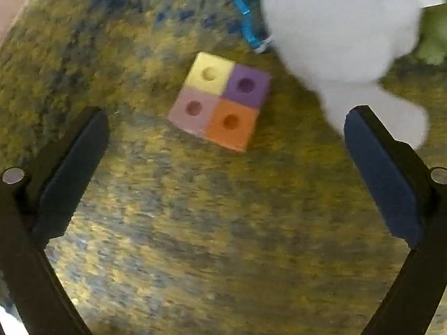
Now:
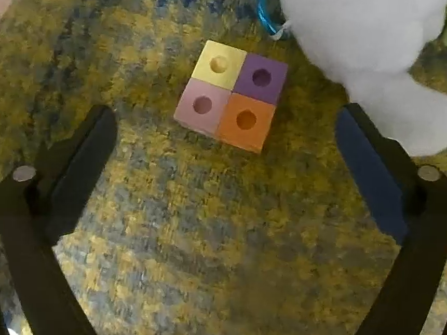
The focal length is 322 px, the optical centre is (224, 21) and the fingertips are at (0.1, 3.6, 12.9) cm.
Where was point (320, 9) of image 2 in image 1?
[299, 26]
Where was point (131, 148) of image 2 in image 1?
[130, 146]
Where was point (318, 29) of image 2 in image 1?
[297, 43]
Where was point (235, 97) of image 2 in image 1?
[222, 102]
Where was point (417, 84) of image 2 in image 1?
[386, 94]
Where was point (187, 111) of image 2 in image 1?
[181, 114]
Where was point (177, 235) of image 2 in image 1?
[170, 224]
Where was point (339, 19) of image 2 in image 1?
[315, 36]
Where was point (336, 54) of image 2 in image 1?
[312, 66]
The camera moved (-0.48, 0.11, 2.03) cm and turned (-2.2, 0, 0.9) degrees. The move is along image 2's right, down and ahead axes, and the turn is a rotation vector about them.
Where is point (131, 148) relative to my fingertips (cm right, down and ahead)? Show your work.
Same point in image 1: (130, 146)
Lens distortion: too large to triangulate
Depth by eye ≈ 14.1 cm
Right of the camera ≈ -4.5 cm
Down from the camera ≈ 6.1 cm
From the fingertips = (right, down, depth) − fingertips = (-4.5, 6.1, 14.1) − (0.1, 3.6, 12.9) = (-4.6, 2.5, 1.2) cm
If I closed now, would that point be between the fingertips? no
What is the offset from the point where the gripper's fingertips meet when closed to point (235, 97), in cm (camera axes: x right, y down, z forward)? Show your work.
Same point in image 1: (222, 102)
Lens distortion: small
Corrected for the turn = (222, 102) rotated by (2.2, 0, -0.9) degrees = (223, 89)
Parallax in x = 223 − 235 = -12 px
Pixels from centre = 223 − 224 = -1 px
Depth = (focal length × move right − pixels from centre × move ahead) / parallax = (322 × (-0.48) − (-1) × 2.03) / (-12) = (-154.56 − (-2.03)) / (-12) = -152.53 / (-12) = 12.7 cm
Right of the camera = (x − centre x) × depth / focal length = (235 − 224) × 12.7 / 322 = 0.4 cm
Down from the camera = (y − centre y) × depth / focal length = (97 − 21) × 12.7 / 322 = 3.0 cm
From the fingertips = (right, down, depth) − fingertips = (0.4, 3.0, 12.7) − (0.1, 3.6, 12.9) = (0.3, -0.6, -0.2) cm
If I closed now, would that point be between the fingertips? yes
